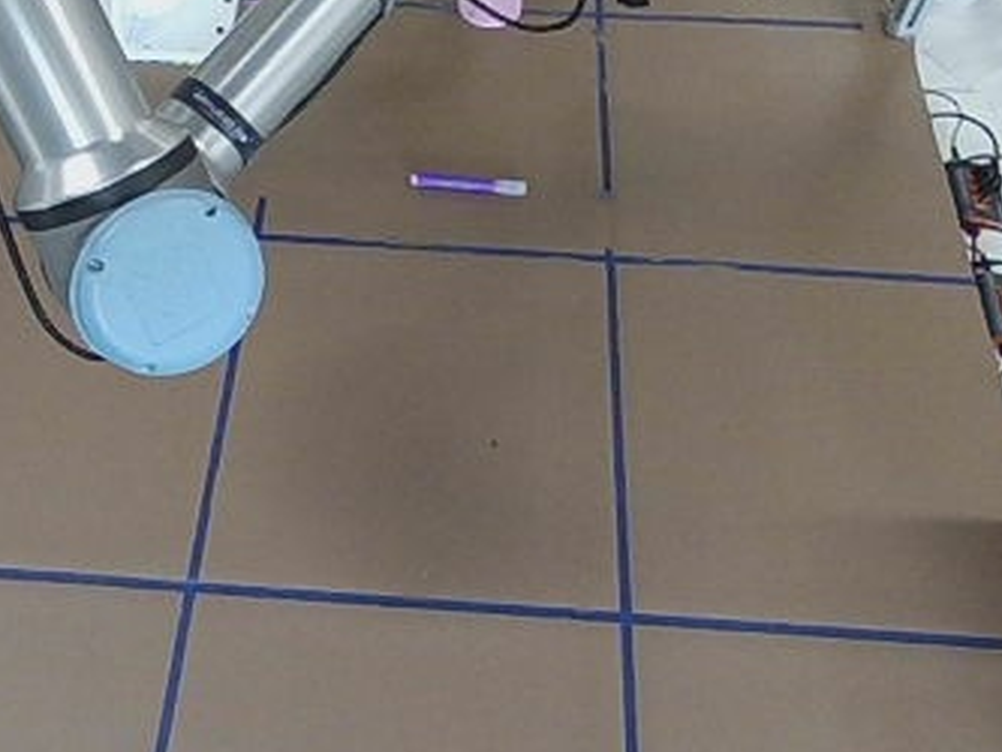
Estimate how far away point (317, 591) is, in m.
1.023
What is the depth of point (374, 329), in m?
1.183
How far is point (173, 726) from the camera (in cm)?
95.5
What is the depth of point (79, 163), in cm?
64.3
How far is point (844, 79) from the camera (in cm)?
139.8
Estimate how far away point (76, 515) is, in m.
1.063
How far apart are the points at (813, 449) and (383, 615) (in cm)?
45.7
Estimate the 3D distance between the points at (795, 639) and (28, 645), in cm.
68.7
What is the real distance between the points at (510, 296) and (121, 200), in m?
0.638
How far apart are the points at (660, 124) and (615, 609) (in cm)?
61.1
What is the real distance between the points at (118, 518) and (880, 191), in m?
0.923
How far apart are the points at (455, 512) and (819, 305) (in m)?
0.468
